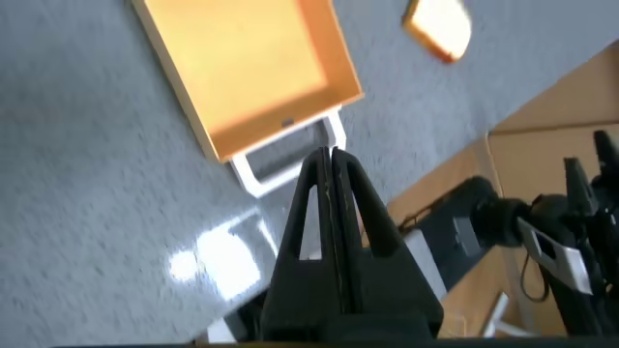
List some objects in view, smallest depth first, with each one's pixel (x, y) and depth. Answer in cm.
- bread slice: [443, 27], 50.7 cm
- cardboard box: [522, 157], 170.3 cm

